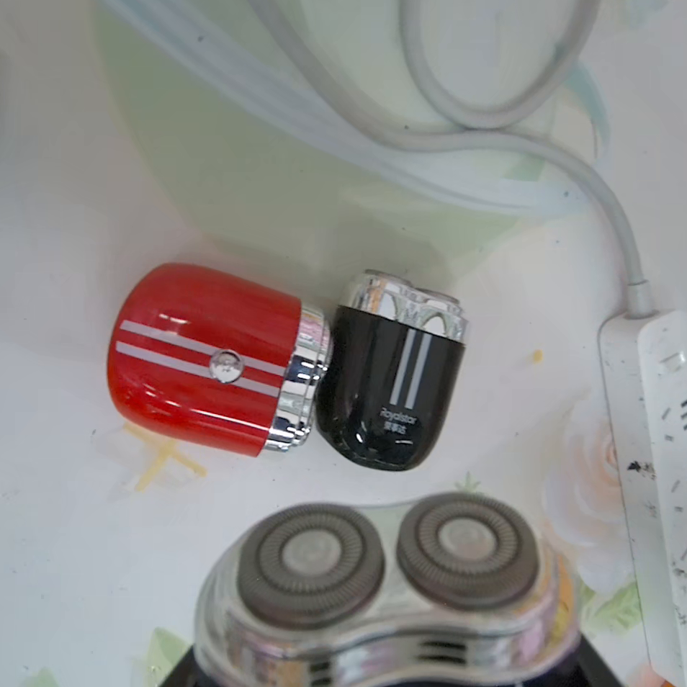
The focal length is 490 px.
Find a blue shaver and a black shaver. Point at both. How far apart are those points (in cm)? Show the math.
Blue shaver: pixel (373, 572), depth ≈ 6.9 cm
Black shaver: pixel (393, 385), depth ≈ 18.3 cm
Difference across the image ≈ 2.2 cm
Depth difference = 18.3 - 6.9 = 11.4 cm
Total distance = √(difference across the image² + depth difference²) = √(2.2² + 11.4²) = 11.6 cm
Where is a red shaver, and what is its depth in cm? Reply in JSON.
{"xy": [209, 358], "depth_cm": 15.7}
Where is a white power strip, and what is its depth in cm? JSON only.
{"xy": [667, 497], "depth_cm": 26.6}
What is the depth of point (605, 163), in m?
0.258
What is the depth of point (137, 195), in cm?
17.2
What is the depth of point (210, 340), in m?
0.157
